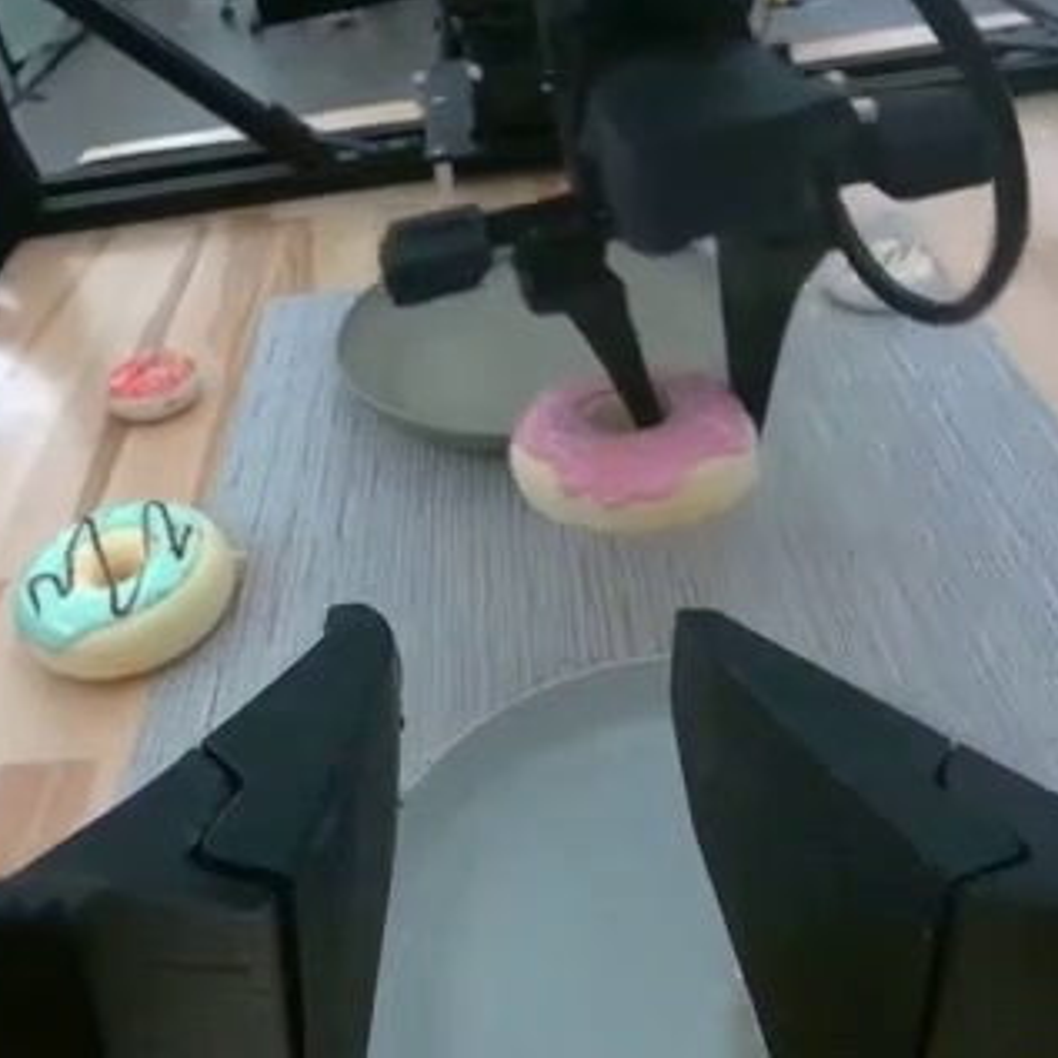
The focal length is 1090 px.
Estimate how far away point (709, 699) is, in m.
0.094
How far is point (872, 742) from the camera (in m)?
0.075
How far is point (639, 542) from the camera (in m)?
0.416
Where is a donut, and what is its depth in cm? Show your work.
Pixel: (625, 478)
Endpoints: (512, 459), (755, 450)
Span in pixels = √((755 - 512)² + (459 - 450)²) = 243 px
Physical span ≈ 7.9 cm
Depth = focal length × physical span / span in pixels = 1090 × 7.9 / 243 = 35.4 cm
